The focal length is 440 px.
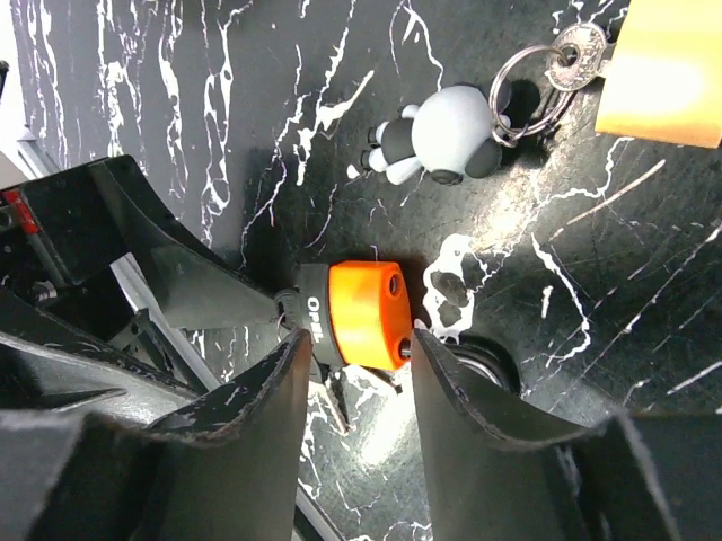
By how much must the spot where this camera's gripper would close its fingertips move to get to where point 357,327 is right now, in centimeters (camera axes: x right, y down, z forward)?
(-0.1, 0.1, 2.1)

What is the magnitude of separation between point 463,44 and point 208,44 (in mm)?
152

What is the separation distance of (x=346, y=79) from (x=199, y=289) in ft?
0.441

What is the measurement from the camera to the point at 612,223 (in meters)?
0.121

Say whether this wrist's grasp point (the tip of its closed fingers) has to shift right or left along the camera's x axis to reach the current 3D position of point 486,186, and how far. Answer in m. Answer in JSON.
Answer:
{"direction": "right", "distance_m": 0.041}

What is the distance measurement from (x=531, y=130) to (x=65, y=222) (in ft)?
0.668

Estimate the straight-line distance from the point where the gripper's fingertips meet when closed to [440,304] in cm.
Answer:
3.6

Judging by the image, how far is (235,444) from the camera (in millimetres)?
60

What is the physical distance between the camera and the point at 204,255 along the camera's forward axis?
230 millimetres

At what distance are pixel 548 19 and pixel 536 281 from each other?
75 millimetres

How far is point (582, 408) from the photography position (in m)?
0.140

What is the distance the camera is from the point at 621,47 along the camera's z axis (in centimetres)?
9.8

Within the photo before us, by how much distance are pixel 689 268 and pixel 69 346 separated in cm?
19.8

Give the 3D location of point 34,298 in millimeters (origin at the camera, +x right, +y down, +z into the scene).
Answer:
(-150, 10, 197)

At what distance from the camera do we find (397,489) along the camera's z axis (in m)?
0.212

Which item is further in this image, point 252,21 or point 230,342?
point 230,342

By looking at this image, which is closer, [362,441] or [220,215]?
[362,441]

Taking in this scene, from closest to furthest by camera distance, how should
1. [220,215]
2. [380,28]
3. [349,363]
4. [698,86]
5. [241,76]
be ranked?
[698,86] < [380,28] < [349,363] < [241,76] < [220,215]

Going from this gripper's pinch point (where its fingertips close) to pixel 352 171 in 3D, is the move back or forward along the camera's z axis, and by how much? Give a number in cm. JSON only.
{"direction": "forward", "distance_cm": 3.2}

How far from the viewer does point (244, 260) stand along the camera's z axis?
0.254m

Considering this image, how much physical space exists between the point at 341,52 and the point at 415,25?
3.6 cm

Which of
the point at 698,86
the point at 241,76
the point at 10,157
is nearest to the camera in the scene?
the point at 698,86

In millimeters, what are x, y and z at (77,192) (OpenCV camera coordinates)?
(-139, -40, 211)

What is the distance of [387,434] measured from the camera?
0.207 metres

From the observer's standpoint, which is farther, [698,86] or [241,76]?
[241,76]

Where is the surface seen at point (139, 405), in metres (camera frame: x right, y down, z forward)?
(-0.087, 0.050, 0.168)

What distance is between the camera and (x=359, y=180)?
0.180 m
